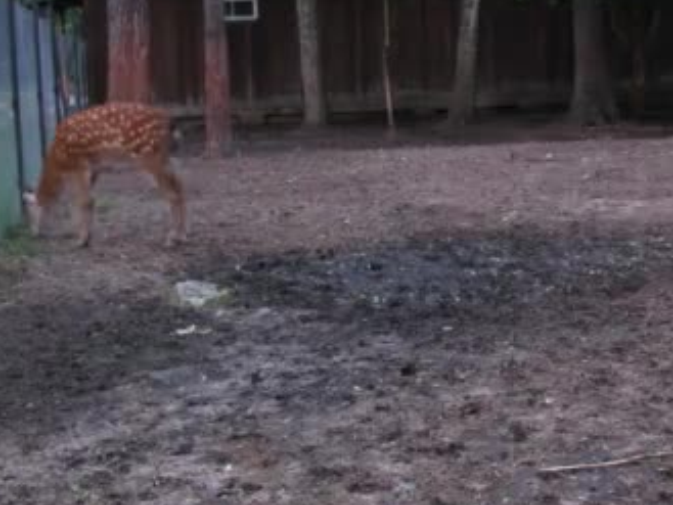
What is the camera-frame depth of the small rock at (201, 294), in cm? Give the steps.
Opposite edges: (172, 289), (228, 295)
Actual size parallel to the image plane: about 31.3 cm
Apparent size = sqrt((228 - 172)^2 + (295 - 289)^2) = 56 px
Focal length: about 1290 px
Depth = focal length * actual size / apparent size = 1290 * 31.3 / 56 = 721.0 cm
